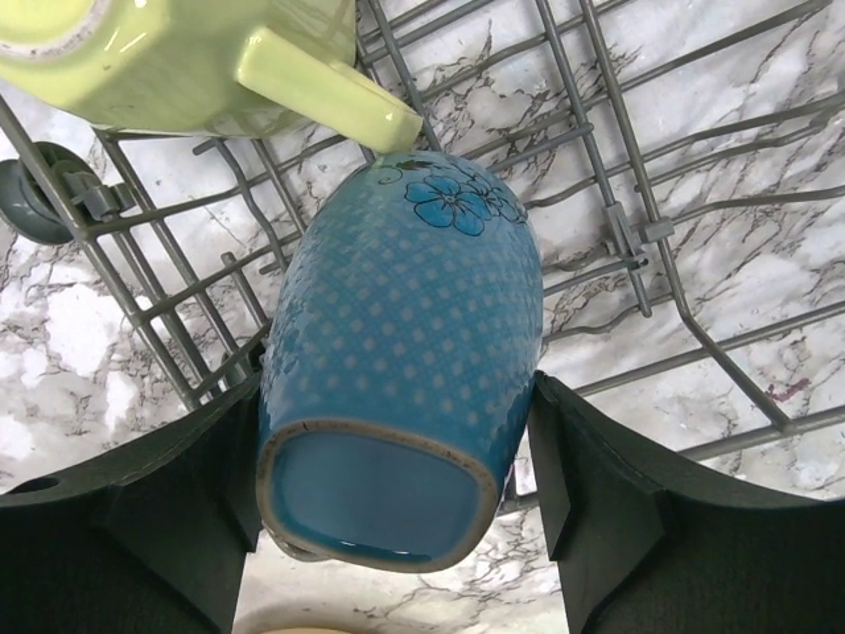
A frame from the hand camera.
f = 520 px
the blue mug located at (403, 355) width estimate: 0.062 m
the blue mug located at (403, 355) span: 0.113 m
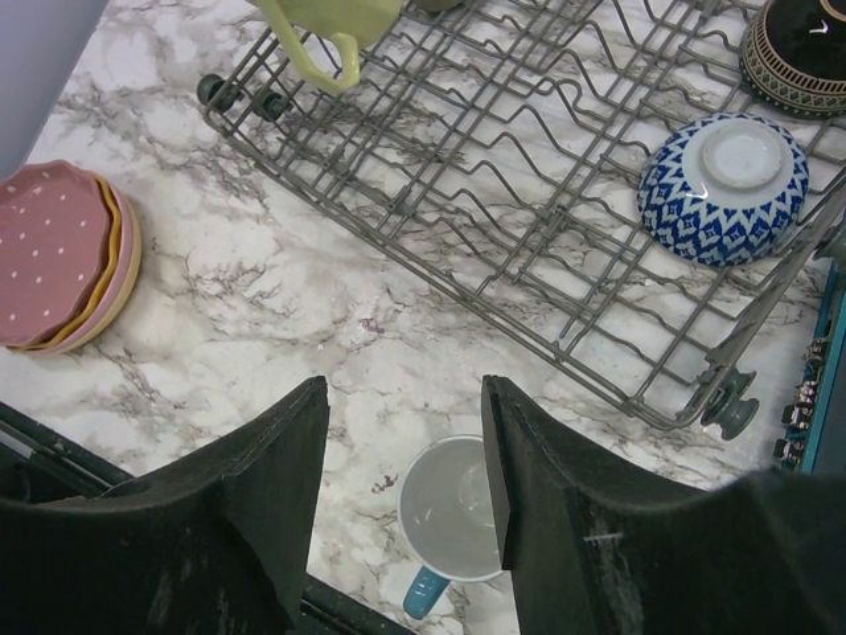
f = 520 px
the blue-white patterned bowl located at (723, 188) width estimate: 0.103 m
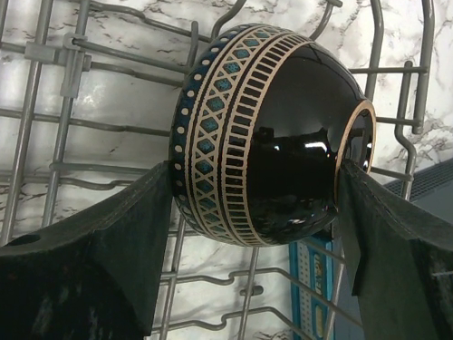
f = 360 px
the glossy dark bowl located at (271, 111) width estimate: 0.088 m
